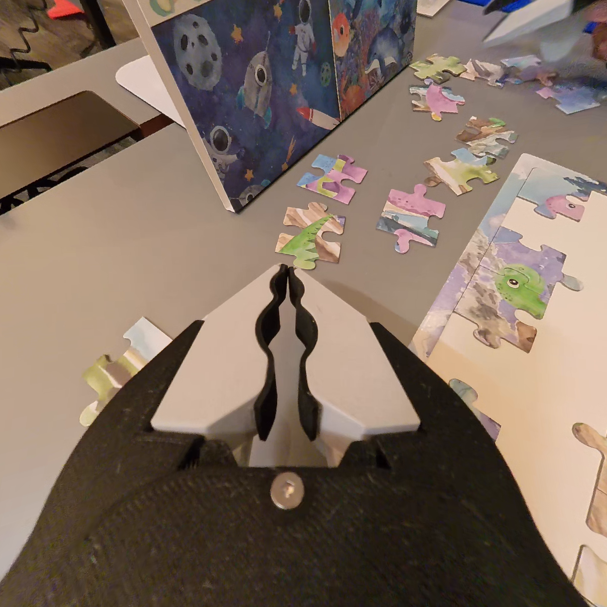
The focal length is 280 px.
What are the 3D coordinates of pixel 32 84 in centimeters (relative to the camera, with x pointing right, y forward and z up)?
(-29.6, 29.0, 23.9)

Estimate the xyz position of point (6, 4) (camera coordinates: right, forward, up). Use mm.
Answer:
(-2149, 1903, 2162)

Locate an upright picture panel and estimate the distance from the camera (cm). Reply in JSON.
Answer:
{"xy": [265, 82], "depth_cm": 19.2}

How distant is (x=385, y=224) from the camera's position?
0.221m

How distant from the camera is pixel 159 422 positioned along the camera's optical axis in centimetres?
6.4

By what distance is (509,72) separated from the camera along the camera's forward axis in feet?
1.070

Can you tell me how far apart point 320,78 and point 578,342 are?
10.54 inches

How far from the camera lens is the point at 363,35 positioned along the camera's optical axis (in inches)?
9.89

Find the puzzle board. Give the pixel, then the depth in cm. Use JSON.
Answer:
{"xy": [552, 380], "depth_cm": 17.2}

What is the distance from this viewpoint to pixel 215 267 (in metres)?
0.198

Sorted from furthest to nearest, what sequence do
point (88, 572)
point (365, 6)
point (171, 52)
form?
1. point (365, 6)
2. point (171, 52)
3. point (88, 572)

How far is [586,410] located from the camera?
0.542 feet

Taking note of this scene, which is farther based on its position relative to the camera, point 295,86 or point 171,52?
point 295,86

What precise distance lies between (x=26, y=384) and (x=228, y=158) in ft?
0.611

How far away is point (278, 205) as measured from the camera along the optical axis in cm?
22.6

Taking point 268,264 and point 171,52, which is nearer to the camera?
point 171,52

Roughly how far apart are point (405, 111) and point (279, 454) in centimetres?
33.1

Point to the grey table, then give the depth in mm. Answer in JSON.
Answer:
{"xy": [109, 253], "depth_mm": 199}

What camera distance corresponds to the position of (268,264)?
0.201 meters

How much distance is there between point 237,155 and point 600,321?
0.871ft
